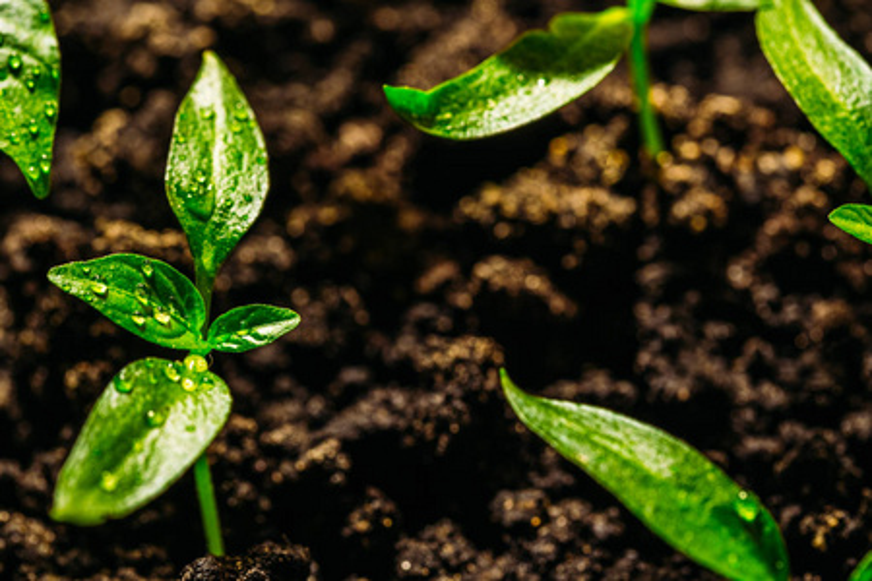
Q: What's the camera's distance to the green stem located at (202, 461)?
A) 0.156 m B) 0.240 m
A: A) 0.156 m
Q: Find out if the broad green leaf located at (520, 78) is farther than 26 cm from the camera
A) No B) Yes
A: A) No
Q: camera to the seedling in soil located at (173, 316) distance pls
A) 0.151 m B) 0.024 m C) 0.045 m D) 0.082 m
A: A) 0.151 m
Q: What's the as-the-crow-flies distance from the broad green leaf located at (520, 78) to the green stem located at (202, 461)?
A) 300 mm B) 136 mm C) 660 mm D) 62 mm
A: D) 62 mm
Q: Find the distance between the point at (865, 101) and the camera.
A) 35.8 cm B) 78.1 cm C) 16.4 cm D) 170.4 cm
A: C) 16.4 cm
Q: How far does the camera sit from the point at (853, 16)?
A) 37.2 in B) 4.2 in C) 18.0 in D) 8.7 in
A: D) 8.7 in
